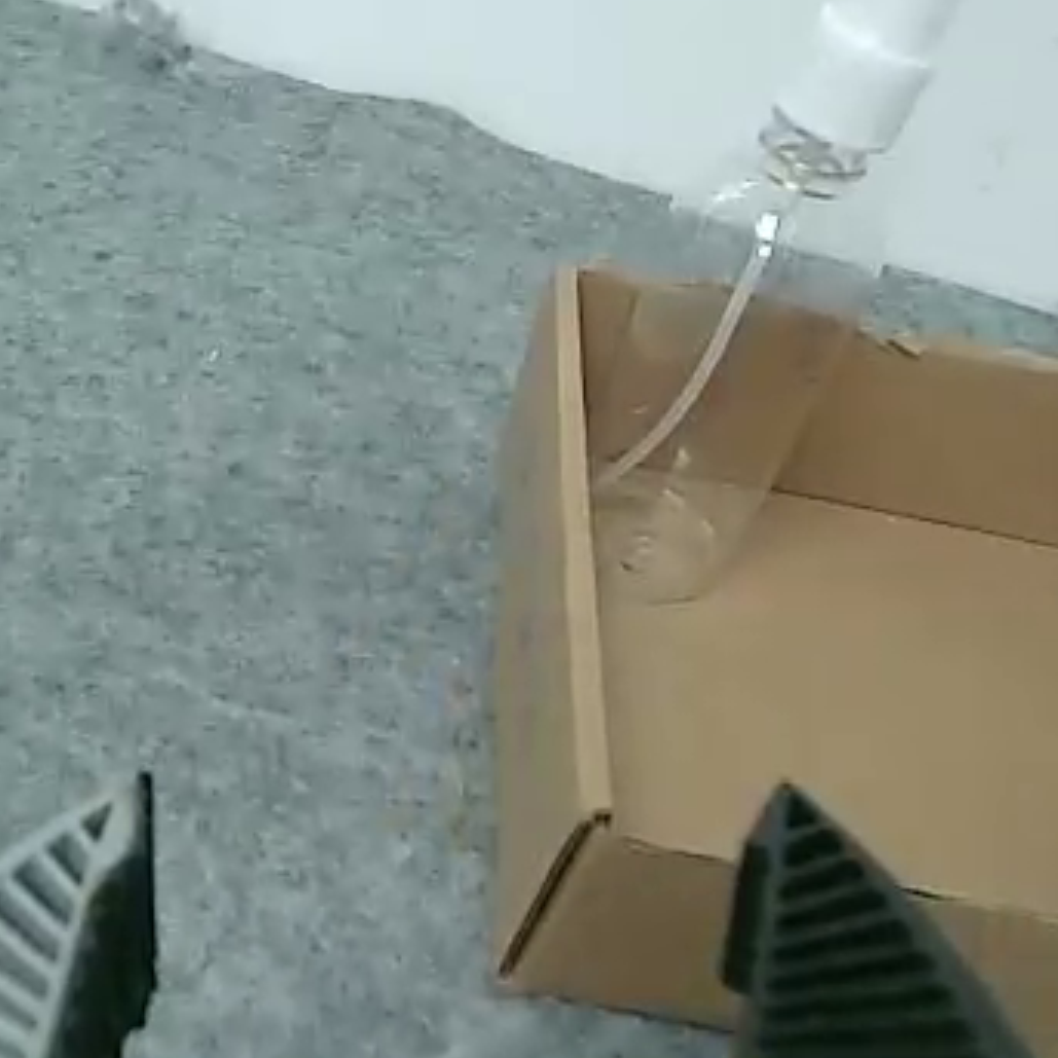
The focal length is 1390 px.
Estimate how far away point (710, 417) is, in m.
0.288
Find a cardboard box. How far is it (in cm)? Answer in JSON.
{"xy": [1010, 618], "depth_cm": 32.3}
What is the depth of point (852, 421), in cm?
32.7
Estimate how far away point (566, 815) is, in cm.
20.7
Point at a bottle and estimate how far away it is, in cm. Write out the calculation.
Position in the image: (729, 353)
Edge pixels: (680, 198), (875, 284)
Apparent span = √((875 - 680)² + (284 - 198)²) = 213 px
Real span ≈ 4.1 cm
Depth = focal length · real span / apparent span = 1390 · 4.1 / 213 = 26.8 cm
